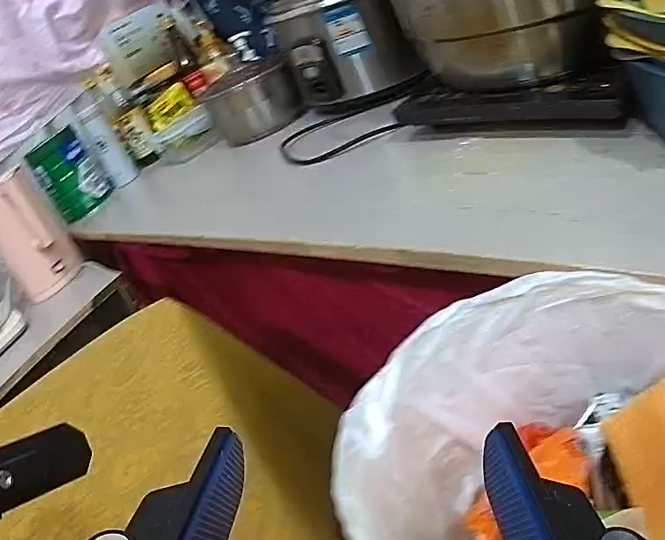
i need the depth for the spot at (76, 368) That's 59.8 centimeters.
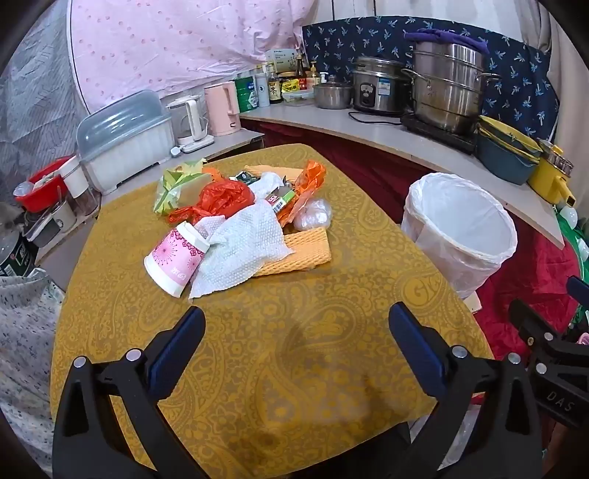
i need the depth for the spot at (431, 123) That's 58.1 centimeters.
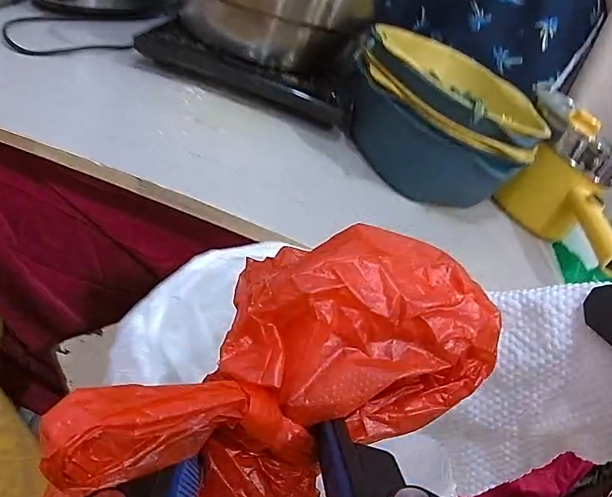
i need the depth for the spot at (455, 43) That's 72.8 centimeters.
